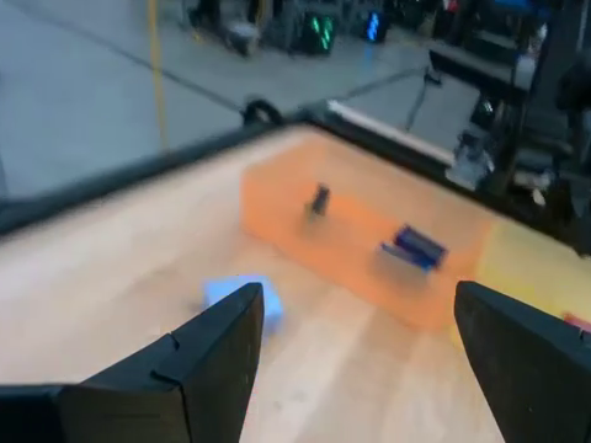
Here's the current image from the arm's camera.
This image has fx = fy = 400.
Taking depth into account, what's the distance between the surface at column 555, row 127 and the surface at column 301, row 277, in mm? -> 454 millimeters
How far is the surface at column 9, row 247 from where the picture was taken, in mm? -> 361 millimeters
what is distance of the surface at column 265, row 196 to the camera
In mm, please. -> 412 millimeters
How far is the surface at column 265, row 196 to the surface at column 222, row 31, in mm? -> 4645 millimeters
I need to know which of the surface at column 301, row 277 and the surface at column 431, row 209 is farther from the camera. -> the surface at column 431, row 209
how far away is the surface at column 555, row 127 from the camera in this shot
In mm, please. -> 563 millimeters
